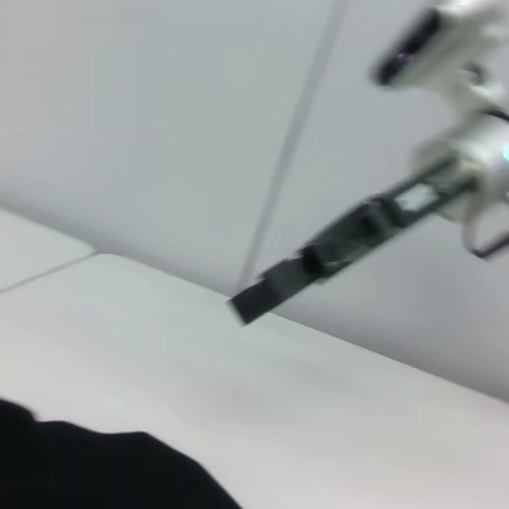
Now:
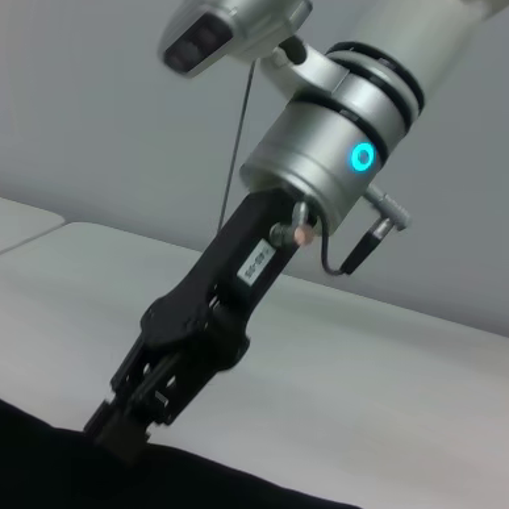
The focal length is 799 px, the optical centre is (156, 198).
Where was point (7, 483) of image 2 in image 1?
out of view
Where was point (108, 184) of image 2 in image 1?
[139, 220]
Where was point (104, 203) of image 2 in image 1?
[133, 238]
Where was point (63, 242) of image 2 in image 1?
[90, 275]
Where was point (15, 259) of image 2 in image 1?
[41, 289]
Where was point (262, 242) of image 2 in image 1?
moved
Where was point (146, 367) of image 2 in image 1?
moved
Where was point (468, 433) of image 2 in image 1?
out of view
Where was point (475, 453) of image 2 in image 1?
out of view
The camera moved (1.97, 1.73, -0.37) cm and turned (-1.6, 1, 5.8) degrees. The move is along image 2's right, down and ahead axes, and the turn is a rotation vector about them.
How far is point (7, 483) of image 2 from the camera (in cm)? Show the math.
Match in image 1: out of view, so can't triangulate
Depth ≈ 40.3 cm
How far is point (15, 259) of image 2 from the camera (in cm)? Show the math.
Match in image 1: (41, 289)
Lens distortion: small
Without the rotation = (41, 289) rotated by (1.6, -1, -5.8) degrees = (36, 279)
Parallax in x = 36 - 15 = 21 px
Pixels from centre = 36 - 156 = -120 px
Depth = (focal length * move right - pixels from centre * move ahead) / parallax = (799 * 1.97 - (-120) * (-0.37)) / 21 = (1574.03 - 44.4) / 21 = 1529.63 / 21 = 72.8 cm
